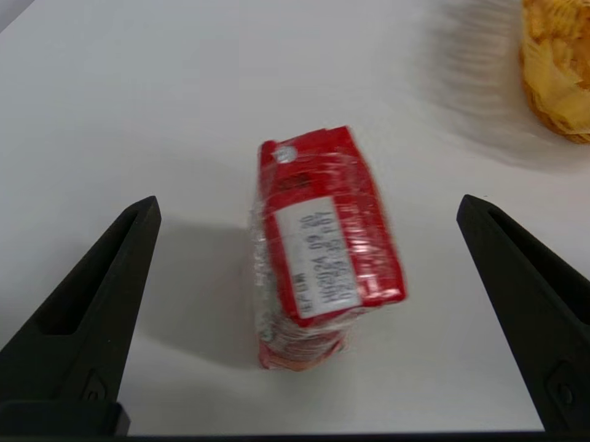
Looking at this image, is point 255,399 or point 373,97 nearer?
point 255,399

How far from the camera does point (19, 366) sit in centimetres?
6.5

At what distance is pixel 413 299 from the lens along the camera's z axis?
7.07 inches

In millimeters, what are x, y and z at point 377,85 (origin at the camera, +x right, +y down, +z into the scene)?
(49, -81, 239)

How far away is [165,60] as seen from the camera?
23.5 centimetres

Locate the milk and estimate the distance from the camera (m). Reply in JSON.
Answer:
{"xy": [324, 245], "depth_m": 0.093}

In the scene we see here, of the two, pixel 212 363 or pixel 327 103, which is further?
pixel 327 103

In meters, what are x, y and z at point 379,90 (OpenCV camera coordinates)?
(0.050, -0.077, 0.237)

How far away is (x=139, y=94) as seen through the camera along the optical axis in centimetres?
22.1

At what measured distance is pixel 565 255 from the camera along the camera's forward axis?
19.6 centimetres

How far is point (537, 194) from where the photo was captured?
0.211m

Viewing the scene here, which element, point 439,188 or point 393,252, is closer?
point 393,252

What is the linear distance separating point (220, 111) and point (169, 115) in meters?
0.027

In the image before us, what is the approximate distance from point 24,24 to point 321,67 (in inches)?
7.27

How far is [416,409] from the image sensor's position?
15.8 centimetres

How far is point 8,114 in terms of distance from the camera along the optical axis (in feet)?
0.680

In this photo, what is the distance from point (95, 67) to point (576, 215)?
0.907 ft

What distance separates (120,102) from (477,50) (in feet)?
0.736
